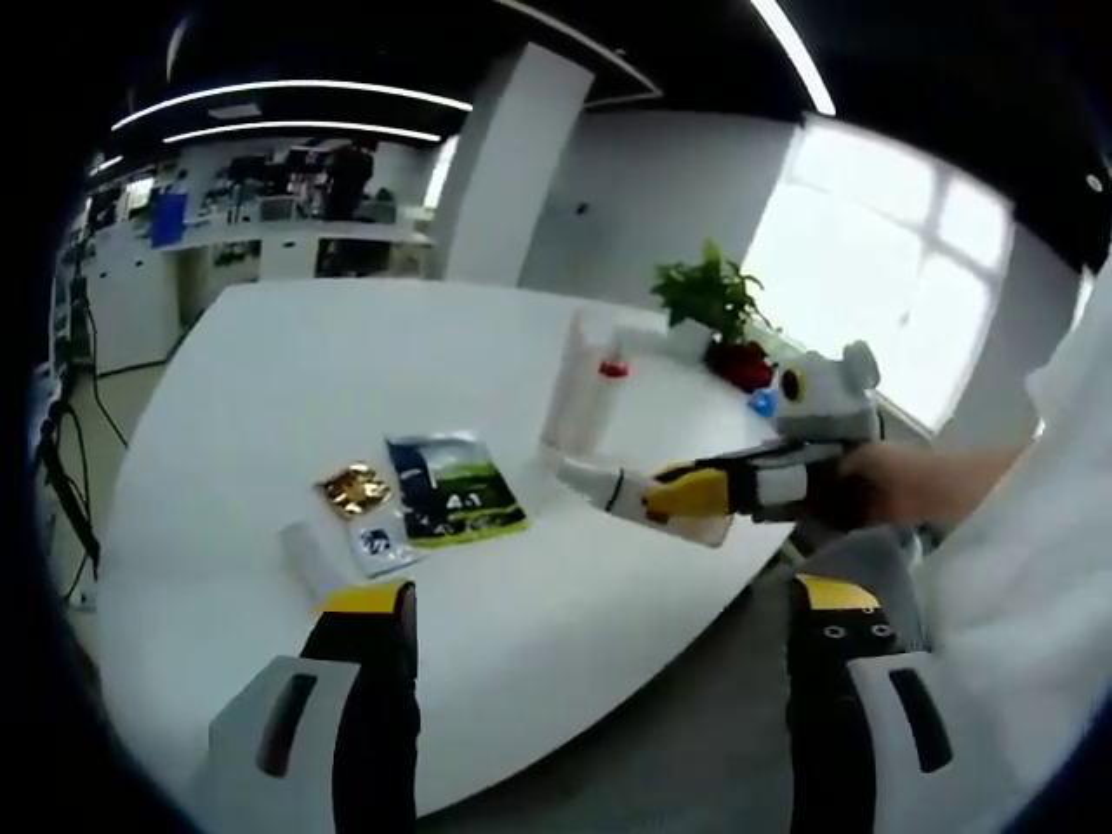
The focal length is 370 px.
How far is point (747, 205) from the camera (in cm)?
209.0
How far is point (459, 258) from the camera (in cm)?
247.1
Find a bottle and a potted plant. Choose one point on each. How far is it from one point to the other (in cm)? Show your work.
Bottle: at (615, 490), depth ≈ 22.0 cm
Potted plant: at (708, 299), depth ≈ 102.3 cm
Gap across the image ≈ 54.0 cm
Depth gap = 102.3 - 22.0 = 80.3 cm
Total distance = √(gap across the image² + depth gap²) = √(54.0² + 80.3²) = 96.8 cm
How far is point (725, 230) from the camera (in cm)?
224.3
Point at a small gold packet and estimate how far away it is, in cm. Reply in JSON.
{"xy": [353, 490], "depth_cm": 29.1}
